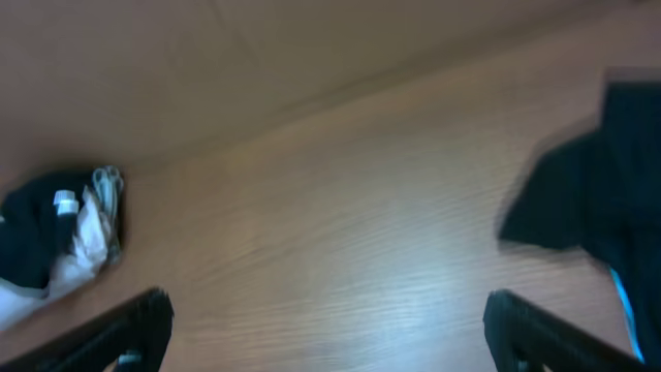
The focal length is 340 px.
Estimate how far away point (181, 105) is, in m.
0.621
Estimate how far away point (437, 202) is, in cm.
52.8
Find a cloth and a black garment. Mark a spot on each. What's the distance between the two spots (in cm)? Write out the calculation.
Cloth: at (76, 268), depth ≈ 61.9 cm
Black garment: at (35, 230), depth ≈ 62.7 cm
Difference in the image plane ≈ 10.8 cm
Depth difference = 62.7 - 61.9 = 0.8 cm
Total distance = √(difference in the image plane² + depth difference²) = √(10.8² + 0.8²) = 10.8 cm
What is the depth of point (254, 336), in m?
0.522
